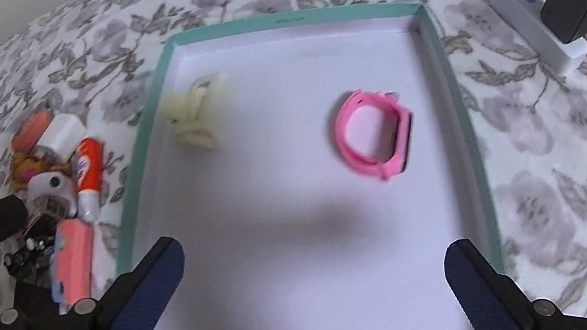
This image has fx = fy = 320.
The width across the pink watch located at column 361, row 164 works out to five centimetres.
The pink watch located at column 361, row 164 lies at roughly nineteen centimetres from the camera.
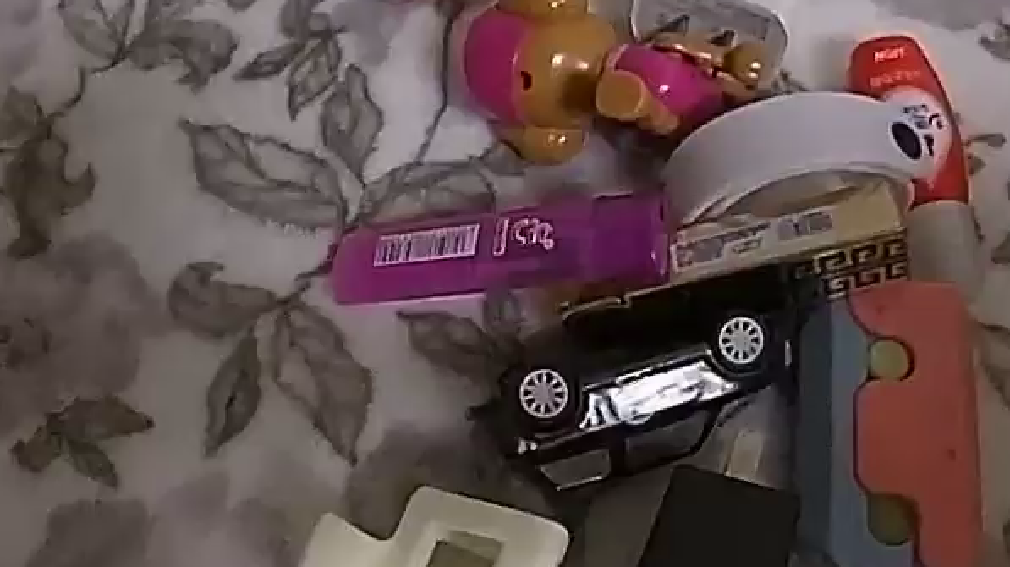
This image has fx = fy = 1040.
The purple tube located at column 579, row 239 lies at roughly twenty-two centimetres from the camera.
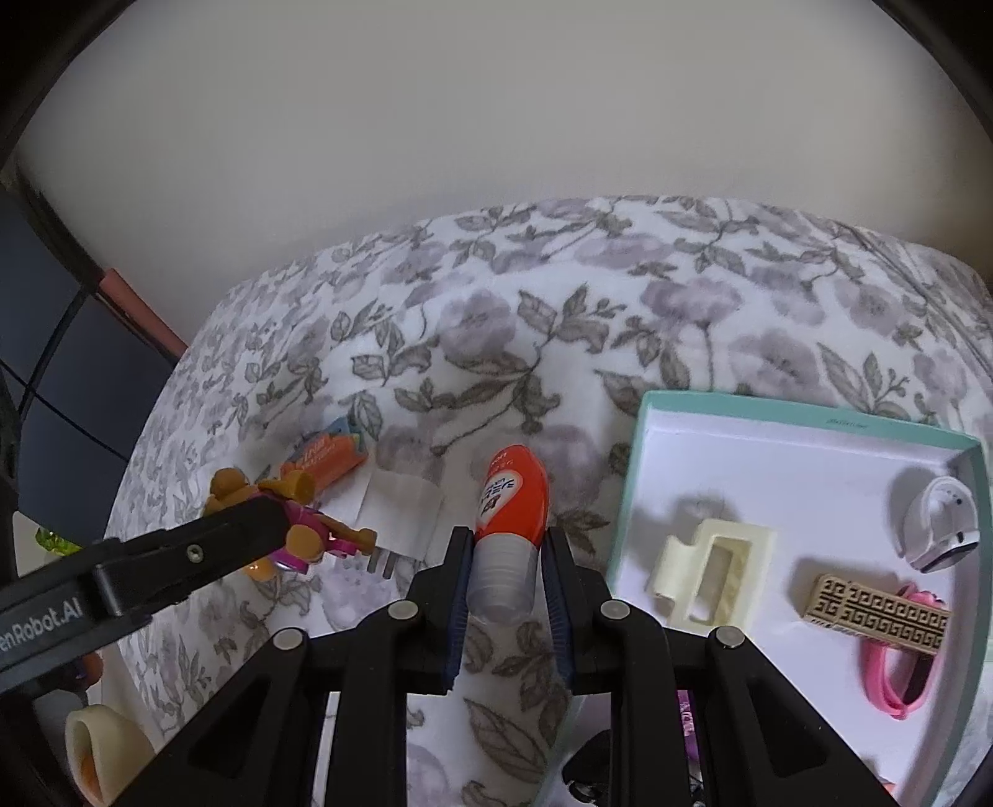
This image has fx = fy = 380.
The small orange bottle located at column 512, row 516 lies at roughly eleven centimetres from the camera.
